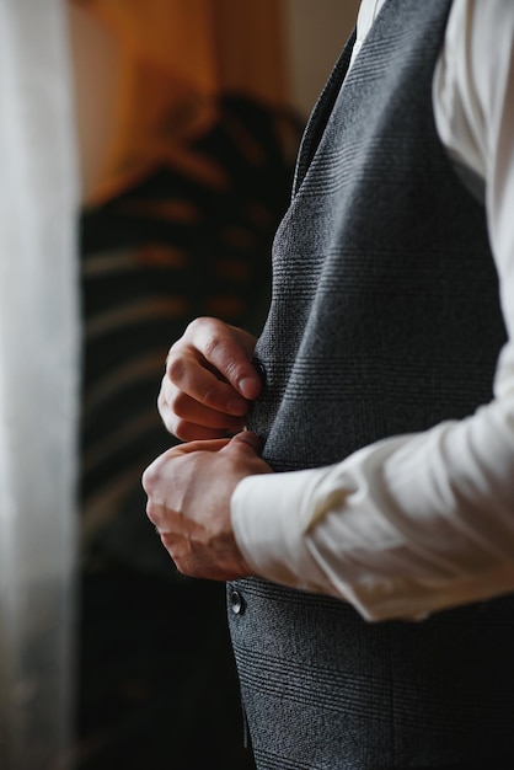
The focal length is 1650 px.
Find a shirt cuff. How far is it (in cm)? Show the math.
Position in the image: (277, 528)
Endpoints: (263, 474), (294, 587)
Size in pixels = sqrt((294 - 263)^2 + (587 - 474)^2) = 117 px
Physical size: about 7.8 cm
Distance = focal length * physical size / size in pixels = 1650 * 7.8 / 117 = 110.0 cm
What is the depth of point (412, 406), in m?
1.141
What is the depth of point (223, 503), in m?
1.140
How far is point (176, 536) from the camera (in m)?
1.191
